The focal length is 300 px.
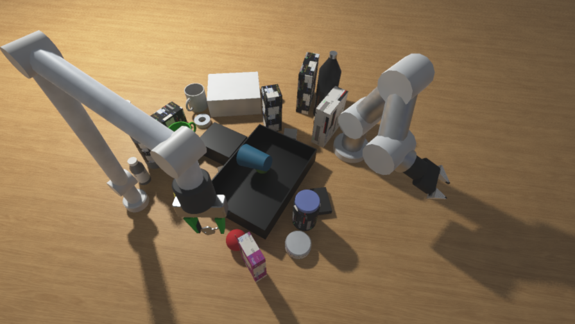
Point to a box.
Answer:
(233, 94)

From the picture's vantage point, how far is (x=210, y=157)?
116.9 cm

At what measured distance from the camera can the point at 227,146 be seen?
1.122m

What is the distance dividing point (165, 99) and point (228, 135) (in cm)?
44.3

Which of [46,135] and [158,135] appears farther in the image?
[46,135]

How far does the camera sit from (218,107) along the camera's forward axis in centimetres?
127.6

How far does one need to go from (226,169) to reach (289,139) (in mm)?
272

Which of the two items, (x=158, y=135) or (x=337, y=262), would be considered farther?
(x=337, y=262)

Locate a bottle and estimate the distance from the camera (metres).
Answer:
(138, 171), 1.033 metres

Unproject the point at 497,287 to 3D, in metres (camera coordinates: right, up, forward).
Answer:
(0.654, -0.388, 0.919)

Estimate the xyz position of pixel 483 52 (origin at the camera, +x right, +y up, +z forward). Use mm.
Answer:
(1121, 626, 1690)

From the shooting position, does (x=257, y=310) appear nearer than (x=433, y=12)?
Yes

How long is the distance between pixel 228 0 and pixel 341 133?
4.386ft

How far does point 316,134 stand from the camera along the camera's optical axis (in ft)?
3.920

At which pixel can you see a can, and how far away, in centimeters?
(298, 244), 94.4 centimeters

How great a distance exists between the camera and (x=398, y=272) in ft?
3.074

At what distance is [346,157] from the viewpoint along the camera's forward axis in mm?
1167

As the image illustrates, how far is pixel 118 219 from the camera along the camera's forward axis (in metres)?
1.013

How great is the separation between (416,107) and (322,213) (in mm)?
749

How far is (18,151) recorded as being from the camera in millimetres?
1171
